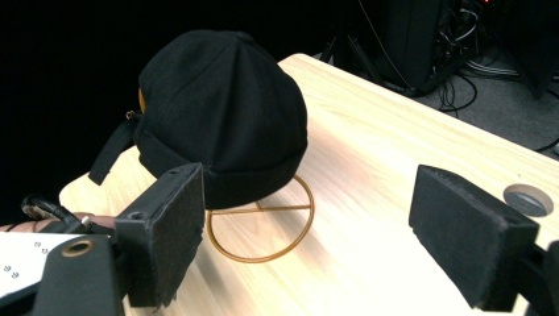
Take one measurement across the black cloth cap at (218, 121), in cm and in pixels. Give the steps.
Actual span ≈ 16.0 cm
Edge pixels: (153, 56), (282, 185)
Span in the image = √((282 − 153)² + (185 − 56)²) = 182 px
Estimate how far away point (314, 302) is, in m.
0.32
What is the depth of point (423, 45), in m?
1.27
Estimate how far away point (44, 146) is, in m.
1.02
